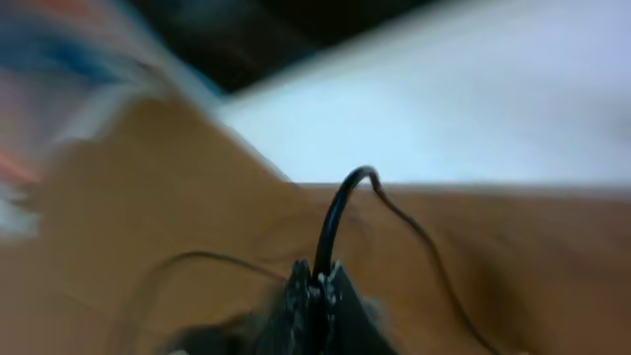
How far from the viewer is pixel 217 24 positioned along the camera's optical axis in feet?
2.101

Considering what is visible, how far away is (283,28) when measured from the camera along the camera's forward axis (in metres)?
0.595

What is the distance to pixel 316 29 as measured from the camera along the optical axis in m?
0.565

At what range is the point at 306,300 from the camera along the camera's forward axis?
0.072 metres

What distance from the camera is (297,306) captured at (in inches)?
2.72

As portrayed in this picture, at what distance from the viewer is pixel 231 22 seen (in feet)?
2.064

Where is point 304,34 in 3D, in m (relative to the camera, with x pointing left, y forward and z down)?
(0.015, 0.582, -0.258)

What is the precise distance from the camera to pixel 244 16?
0.612 meters

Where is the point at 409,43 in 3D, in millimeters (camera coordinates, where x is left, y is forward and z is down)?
(-143, 468, -194)

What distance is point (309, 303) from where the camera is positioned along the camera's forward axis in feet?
0.231

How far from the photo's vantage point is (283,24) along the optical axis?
23.25 inches
